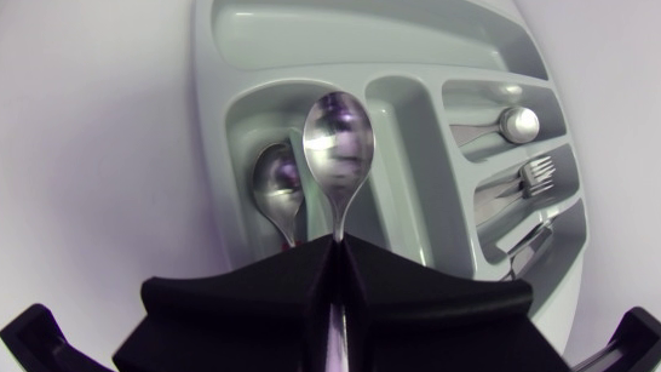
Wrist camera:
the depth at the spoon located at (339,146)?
It's about 3.9 in away.
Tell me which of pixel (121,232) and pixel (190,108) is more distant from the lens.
Pixel (190,108), I'd say.
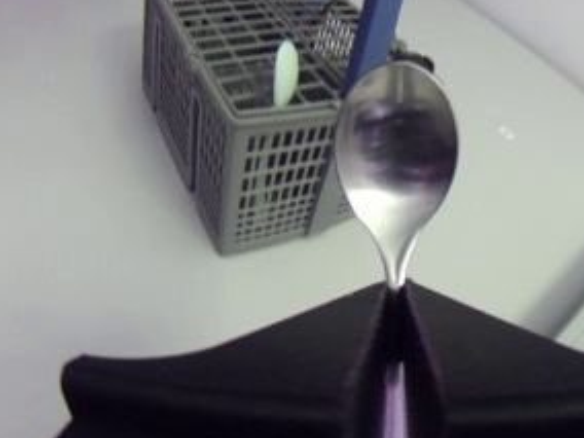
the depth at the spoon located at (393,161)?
It's about 4.0 in away.
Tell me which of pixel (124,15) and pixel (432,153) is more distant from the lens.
Pixel (124,15), I'd say.
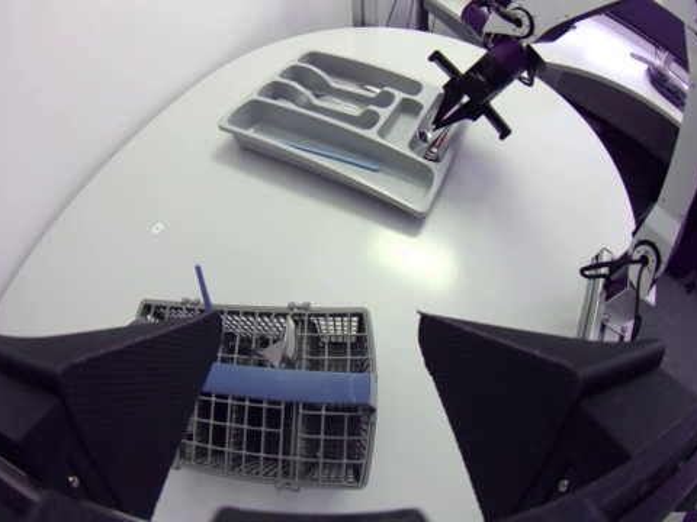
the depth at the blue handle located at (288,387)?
It's about 6.0 in away.
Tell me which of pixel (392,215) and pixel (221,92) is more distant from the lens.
Pixel (221,92), I'd say.
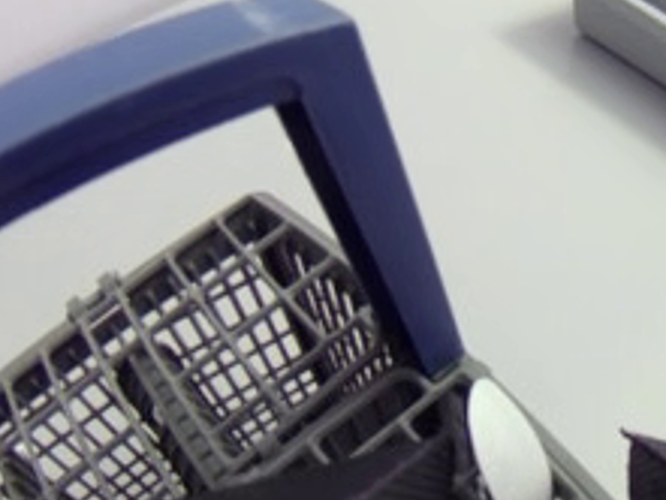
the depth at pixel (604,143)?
It's about 13.9 in away.
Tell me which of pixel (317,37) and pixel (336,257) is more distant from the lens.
Pixel (336,257), I'd say.
